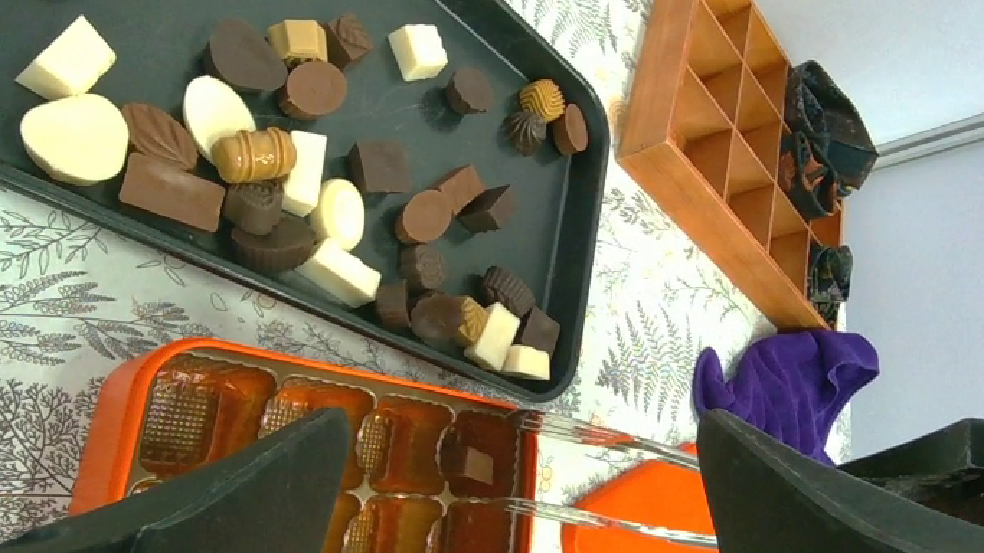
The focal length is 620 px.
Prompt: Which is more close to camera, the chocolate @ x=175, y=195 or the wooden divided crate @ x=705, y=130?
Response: the chocolate

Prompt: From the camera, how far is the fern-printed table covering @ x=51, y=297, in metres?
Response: about 0.229 m

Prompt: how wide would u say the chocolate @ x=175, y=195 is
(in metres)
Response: about 0.020 m

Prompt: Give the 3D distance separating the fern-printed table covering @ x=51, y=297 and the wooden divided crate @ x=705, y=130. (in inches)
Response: about 19.8 in

